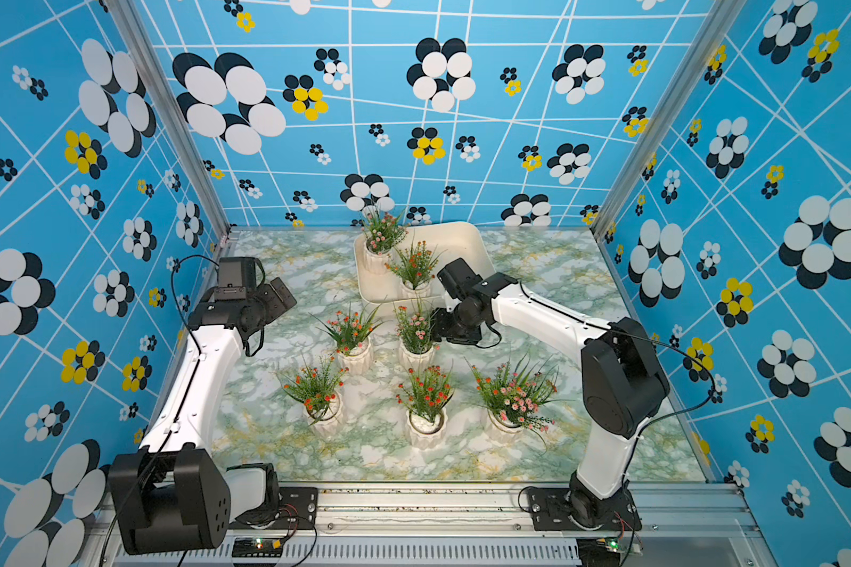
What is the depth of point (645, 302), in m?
1.058
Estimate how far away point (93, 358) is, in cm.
73.4
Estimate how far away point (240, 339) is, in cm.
57.0
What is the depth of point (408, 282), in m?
1.017
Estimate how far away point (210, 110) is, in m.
0.965
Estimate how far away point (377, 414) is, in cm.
87.4
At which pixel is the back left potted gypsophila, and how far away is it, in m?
(382, 232), 1.021 m
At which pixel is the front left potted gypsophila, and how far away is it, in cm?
(320, 389), 78.7 cm
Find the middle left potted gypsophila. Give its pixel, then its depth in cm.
(351, 331), 85.1 cm
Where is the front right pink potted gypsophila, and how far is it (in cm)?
(516, 399), 73.5 cm
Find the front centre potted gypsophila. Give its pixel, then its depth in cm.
(424, 396), 73.7 cm
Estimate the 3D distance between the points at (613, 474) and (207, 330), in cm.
63.3
